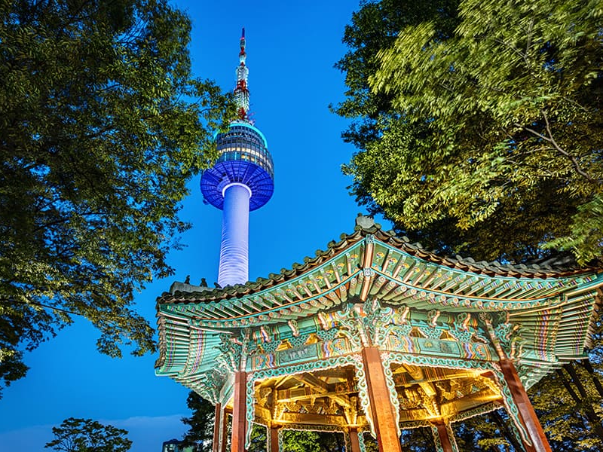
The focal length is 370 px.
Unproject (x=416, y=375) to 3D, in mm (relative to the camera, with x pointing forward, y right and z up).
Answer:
(9395, 2932, -3812)

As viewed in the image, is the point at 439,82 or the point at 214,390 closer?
the point at 439,82

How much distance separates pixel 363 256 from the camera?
17.4 feet

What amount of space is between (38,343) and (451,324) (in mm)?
17661

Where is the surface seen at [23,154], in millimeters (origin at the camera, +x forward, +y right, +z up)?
(7721, -5634, 1461)

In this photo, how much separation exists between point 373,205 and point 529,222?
5.85 metres

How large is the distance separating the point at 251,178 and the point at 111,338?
27903 millimetres

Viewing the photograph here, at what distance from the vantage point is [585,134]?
7.46 m

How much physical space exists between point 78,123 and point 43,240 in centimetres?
462

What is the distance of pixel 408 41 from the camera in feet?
23.1

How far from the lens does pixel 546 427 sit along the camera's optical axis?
1288cm

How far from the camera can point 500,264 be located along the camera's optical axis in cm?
599

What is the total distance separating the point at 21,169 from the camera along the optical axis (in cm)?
855

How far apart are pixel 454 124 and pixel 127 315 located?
36.7ft

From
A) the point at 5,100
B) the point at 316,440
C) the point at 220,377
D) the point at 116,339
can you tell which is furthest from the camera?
the point at 316,440

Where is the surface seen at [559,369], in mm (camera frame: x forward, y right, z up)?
(12836, 9090, -5055)

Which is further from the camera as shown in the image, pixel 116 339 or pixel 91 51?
pixel 116 339

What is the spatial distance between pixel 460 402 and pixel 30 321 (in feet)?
53.3

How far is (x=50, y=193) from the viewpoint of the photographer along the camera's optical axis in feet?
31.3

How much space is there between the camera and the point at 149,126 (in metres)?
8.83

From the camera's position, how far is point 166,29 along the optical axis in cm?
941

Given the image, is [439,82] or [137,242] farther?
[137,242]

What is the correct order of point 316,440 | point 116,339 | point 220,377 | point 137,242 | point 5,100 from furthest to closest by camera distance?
point 316,440 > point 116,339 > point 137,242 > point 220,377 > point 5,100
